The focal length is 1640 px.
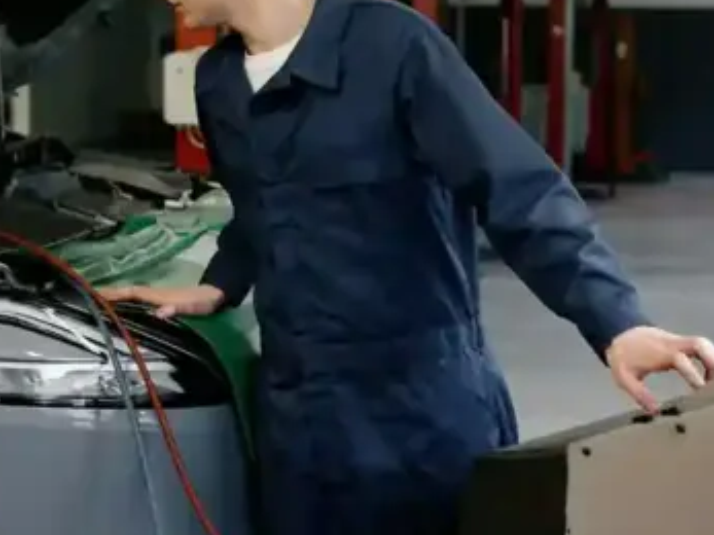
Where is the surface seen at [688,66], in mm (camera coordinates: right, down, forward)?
(3561, -2170, 18116)

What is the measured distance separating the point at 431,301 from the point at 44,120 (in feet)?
48.9

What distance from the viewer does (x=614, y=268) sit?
213cm

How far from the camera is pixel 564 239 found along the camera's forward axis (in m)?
2.13

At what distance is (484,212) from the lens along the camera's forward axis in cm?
221

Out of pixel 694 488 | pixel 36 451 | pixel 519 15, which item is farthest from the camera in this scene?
pixel 519 15

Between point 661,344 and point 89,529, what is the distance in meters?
0.81

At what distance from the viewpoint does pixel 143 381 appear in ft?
7.63

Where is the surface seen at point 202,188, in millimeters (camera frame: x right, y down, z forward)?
(-355, -183, 3762)

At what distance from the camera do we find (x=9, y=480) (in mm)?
2192

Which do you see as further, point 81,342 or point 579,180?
point 579,180

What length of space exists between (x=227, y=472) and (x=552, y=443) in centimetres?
58

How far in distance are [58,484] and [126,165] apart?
187cm

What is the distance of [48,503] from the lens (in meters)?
2.21

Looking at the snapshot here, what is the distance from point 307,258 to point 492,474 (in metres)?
0.43

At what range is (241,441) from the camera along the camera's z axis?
96.4 inches

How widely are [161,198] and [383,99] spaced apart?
4.81 ft

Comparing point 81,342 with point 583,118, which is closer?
point 81,342

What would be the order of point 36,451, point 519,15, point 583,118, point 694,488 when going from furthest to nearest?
point 583,118 > point 519,15 > point 36,451 > point 694,488

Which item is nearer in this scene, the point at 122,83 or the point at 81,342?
the point at 81,342

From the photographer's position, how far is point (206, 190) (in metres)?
3.75

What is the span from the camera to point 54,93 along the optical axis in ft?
55.8

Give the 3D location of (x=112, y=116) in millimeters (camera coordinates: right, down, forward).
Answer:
(-2731, -1692, 18161)
